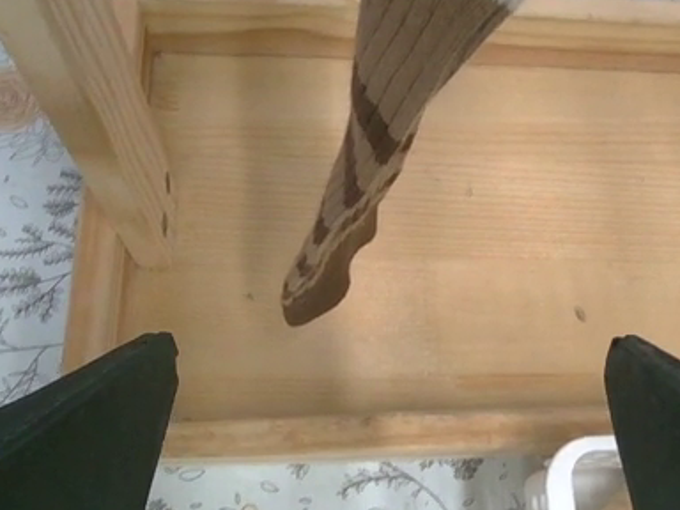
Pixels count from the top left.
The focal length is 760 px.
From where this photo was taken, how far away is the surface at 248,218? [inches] 15.6 inches
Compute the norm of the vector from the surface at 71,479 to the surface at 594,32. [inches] 15.1 inches
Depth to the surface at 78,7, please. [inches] 9.0 inches
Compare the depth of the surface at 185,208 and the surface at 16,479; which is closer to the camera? The surface at 16,479
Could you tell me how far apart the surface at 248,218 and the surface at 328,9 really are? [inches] 4.5 inches
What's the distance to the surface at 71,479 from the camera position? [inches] 4.2 inches
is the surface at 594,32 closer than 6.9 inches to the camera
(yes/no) No
